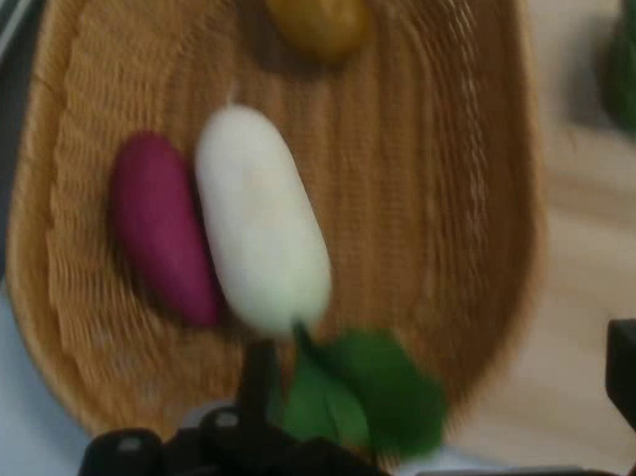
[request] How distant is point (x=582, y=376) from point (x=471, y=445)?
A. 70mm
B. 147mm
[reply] A
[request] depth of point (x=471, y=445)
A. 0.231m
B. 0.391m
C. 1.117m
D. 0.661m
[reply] B
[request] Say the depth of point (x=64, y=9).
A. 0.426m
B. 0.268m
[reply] A
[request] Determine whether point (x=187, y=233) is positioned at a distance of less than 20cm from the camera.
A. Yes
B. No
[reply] B
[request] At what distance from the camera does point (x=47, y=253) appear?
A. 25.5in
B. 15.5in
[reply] B
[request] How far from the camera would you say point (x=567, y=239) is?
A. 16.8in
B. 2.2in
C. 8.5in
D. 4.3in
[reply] A
